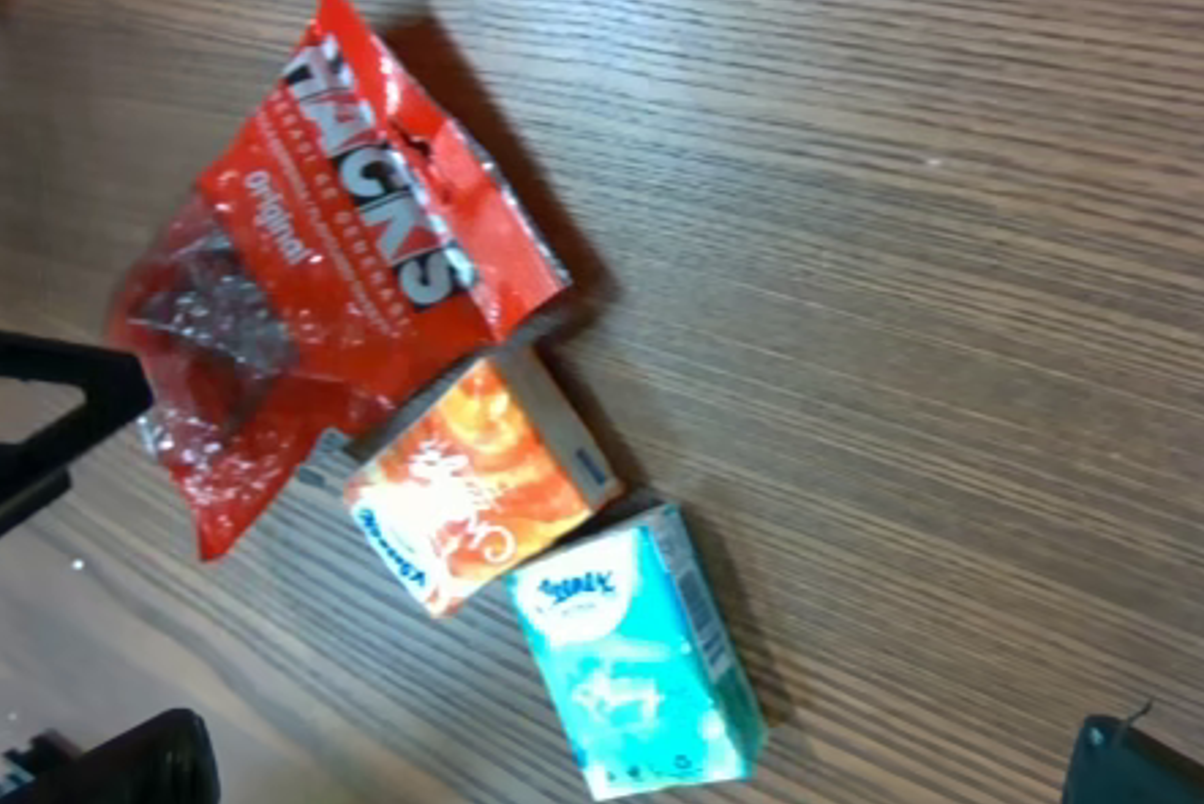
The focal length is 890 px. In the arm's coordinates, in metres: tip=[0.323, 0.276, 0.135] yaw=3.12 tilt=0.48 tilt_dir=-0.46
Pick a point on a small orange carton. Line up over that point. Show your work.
Small orange carton: at (494, 475)
Spot straight below the gripper: (889, 453)
Offset right in the image ~ -0.101 m
Offset up in the image ~ -0.011 m
Image right, in the arm's axes = (cos(yaw), sin(yaw)) = (cos(3.12), sin(3.12)) = (-1.000, 0.022)
Image up, in the arm's axes = (-sin(yaw), cos(yaw)) = (-0.022, -1.000)
Move = offset right * image right + offset up * image up = -0.101 * (-1.000, 0.022) + (-0.011) * (-0.022, -1.000) = (0.101, 0.009) m
Target = tip + move = (0.323, 0.276) + (0.101, 0.009) = (0.424, 0.285) m
Distance to move = sqrt(0.101**2 + 0.009**2) = 0.101 m
Lined up already (within 0.02 m)? 0.101 >= 0.02, so no
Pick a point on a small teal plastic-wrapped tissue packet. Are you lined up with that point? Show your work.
Small teal plastic-wrapped tissue packet: at (614, 600)
Spot straight below the gripper: (889, 453)
Offset right in the image ~ -0.065 m
Offset up in the image ~ -0.042 m
Image right, in the arm's axes = (cos(yaw), sin(yaw)) = (cos(3.12), sin(3.12)) = (-1.000, 0.022)
Image up, in the arm's axes = (-sin(yaw), cos(yaw)) = (-0.022, -1.000)
Move = offset right * image right + offset up * image up = -0.065 * (-1.000, 0.022) + (-0.042) * (-0.022, -1.000) = (0.066, 0.041) m
Target = tip + move = (0.323, 0.276) + (0.066, 0.041) = (0.389, 0.317) m
Distance to move = sqrt(0.066**2 + 0.041**2) = 0.078 m
Lined up (within 0.02 m)? 0.078 >= 0.02, so no
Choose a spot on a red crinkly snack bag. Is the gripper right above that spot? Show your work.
Red crinkly snack bag: at (350, 265)
Spot straight below the gripper: (889, 453)
Offset right in the image ~ -0.146 m
Offset up in the image ~ 0.044 m
Image right, in the arm's axes = (cos(yaw), sin(yaw)) = (cos(3.12), sin(3.12)) = (-1.000, 0.022)
Image up, in the arm's axes = (-sin(yaw), cos(yaw)) = (-0.022, -1.000)
Move = offset right * image right + offset up * image up = -0.146 * (-1.000, 0.022) + 0.044 * (-0.022, -1.000) = (0.145, -0.047) m
Target = tip + move = (0.323, 0.276) + (0.145, -0.047) = (0.468, 0.229) m
Distance to move = sqrt(0.145**2 + (-0.047)**2) = 0.152 m
Lined up (within 0.02 m)? 0.152 >= 0.02, so no
